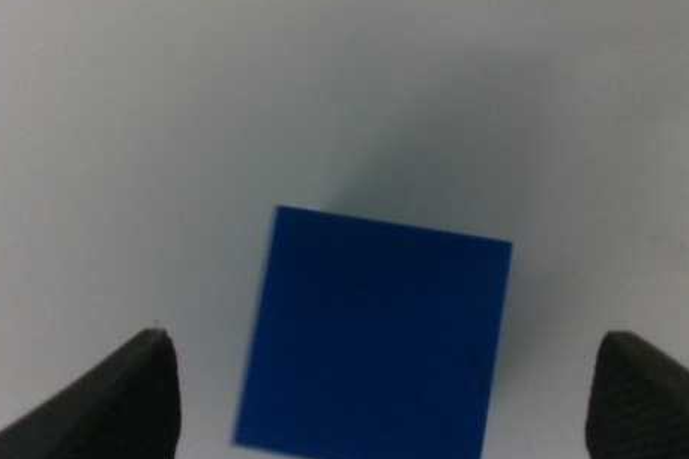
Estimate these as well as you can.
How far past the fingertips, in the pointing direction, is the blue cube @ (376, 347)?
0.018 meters
